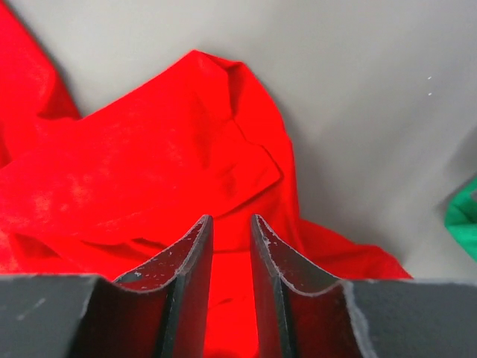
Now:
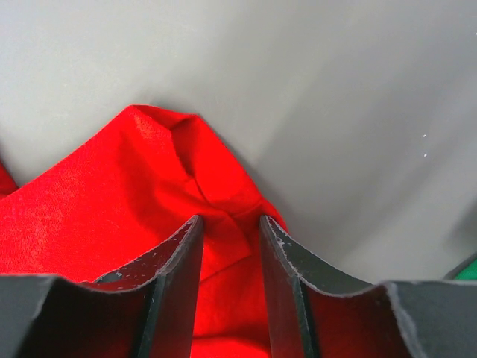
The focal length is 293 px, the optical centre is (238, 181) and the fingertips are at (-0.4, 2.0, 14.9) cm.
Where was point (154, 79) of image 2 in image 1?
[210, 31]
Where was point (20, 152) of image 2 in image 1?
[89, 89]
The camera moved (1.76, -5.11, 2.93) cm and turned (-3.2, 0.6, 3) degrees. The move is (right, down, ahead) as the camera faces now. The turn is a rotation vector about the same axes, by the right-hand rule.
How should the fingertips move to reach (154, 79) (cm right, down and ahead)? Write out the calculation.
Match in image 1: (210, 31)
Lens distortion: small
Without the rotation = (210, 31) rotated by (3.2, -0.6, -3) degrees = (197, 11)
Shift in y = 11 - 79 = -68 px
Pixels from centre = 11 - 181 = -170 px
Depth = (focal length * move down - pixels from centre * move ahead) / shift = (293 * (-5.11) - (-170) * 2.93) / (-68) = (-1497.23 - (-498.1)) / (-68) = -999.13 / (-68) = 14.7 cm
Right of the camera = (x - centre x) * depth / focal length = (154 - 238) * 14.7 / 293 = -4.2 cm
Down from the camera = (y - centre y) * depth / focal length = (79 - 181) * 14.7 / 293 = -5.1 cm
From the fingertips = (right, down, depth) - fingertips = (-4.2, -5.1, 14.7) - (-0.4, 2.0, 14.9) = (-3.8, -7.1, -0.2) cm
Is that point where the fingertips would close? no
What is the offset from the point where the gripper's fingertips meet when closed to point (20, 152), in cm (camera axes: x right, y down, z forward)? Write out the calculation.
Match in image 1: (89, 89)
Lens distortion: small
Without the rotation = (89, 89) rotated by (3.2, -0.6, -3) degrees = (77, 78)
Shift in y = 78 - 152 = -74 px
Pixels from centre = 78 - 181 = -103 px
Depth = (focal length * move down - pixels from centre * move ahead) / shift = (293 * (-5.11) - (-103) * 2.93) / (-74) = (-1497.23 - (-301.79)) / (-74) = -1195.44 / (-74) = 16.2 cm
Right of the camera = (x - centre x) * depth / focal length = (20 - 238) * 16.2 / 293 = -12.1 cm
Down from the camera = (y - centre y) * depth / focal length = (152 - 181) * 16.2 / 293 = -1.6 cm
From the fingertips = (right, down, depth) - fingertips = (-12.1, -1.6, 16.2) - (-0.4, 2.0, 14.9) = (-11.7, -3.6, 1.3) cm
Is that point where the fingertips would close? no
